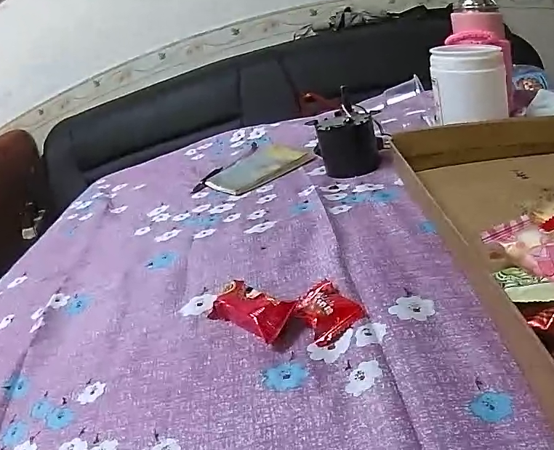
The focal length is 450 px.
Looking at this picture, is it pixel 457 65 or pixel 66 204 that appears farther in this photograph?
pixel 66 204

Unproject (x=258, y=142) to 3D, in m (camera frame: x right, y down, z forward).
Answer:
(-0.027, -0.120, 0.635)

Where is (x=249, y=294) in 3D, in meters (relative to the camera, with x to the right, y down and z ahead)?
(-0.017, 0.042, 0.269)

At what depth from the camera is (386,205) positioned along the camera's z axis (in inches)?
13.79

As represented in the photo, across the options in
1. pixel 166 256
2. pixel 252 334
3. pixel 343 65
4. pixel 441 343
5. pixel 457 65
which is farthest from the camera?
pixel 343 65

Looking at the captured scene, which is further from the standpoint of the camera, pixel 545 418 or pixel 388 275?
pixel 388 275

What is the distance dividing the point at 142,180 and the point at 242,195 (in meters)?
0.247

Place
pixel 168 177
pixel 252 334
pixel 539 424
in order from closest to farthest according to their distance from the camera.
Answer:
1. pixel 539 424
2. pixel 252 334
3. pixel 168 177

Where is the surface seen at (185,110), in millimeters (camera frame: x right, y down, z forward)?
(-320, -409, 1512)

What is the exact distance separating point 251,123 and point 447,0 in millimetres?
917

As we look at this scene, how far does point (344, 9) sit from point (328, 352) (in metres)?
1.631

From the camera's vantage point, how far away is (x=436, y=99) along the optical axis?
468 mm

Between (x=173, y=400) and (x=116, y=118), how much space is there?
1.523 m

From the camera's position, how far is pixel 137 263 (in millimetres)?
384

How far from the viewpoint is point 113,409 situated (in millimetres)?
231

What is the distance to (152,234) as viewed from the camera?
1.471 feet

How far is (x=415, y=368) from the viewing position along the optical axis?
0.194m

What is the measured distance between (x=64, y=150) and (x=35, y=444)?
157.6 cm

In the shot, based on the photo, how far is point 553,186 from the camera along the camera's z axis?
1.043 ft

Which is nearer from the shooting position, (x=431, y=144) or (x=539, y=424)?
(x=539, y=424)

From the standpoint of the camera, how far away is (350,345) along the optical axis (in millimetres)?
224

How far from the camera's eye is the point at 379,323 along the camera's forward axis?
0.757 feet

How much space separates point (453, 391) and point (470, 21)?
493mm
